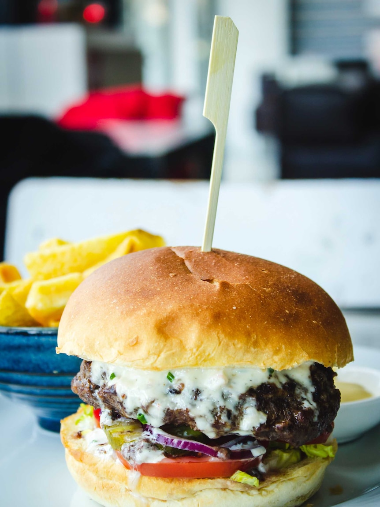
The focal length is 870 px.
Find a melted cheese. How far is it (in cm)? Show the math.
Position in the image: (199, 393)
Edges: (92, 381), (311, 396)
Size in pixels = sqrt((311 - 92)**2 + (396 - 381)**2) = 220 px
True size ~ 8.3 cm
Depth = focal length * true size / size in pixels = 870 * 8.3 / 220 = 32.8 cm
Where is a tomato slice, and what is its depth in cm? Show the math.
Position in the image: (192, 467)
Edges: (125, 467), (258, 463)
Size in pixels = sqrt((258 - 125)**2 + (467 - 463)**2) = 133 px
True size ~ 5.1 cm
Depth = focal length * true size / size in pixels = 870 * 5.1 / 133 = 33.4 cm
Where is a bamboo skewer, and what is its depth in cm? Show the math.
Position in the image: (217, 109)
Edges: (207, 251), (224, 17)
Size in pixels = sqrt((224 - 207)**2 + (251 - 17)**2) = 235 px
True size ~ 9.6 cm
Depth = focal length * true size / size in pixels = 870 * 9.6 / 235 = 35.5 cm
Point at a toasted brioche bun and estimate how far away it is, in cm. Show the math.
Position in the image: (203, 313)
Edges: (65, 309), (344, 321)
Size in pixels = sqrt((344 - 65)**2 + (321 - 309)**2) = 279 px
True size ~ 10.8 cm
Depth = focal length * true size / size in pixels = 870 * 10.8 / 279 = 33.7 cm
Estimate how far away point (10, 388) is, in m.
0.414
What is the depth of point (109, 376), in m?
0.343
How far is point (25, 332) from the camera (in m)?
0.399
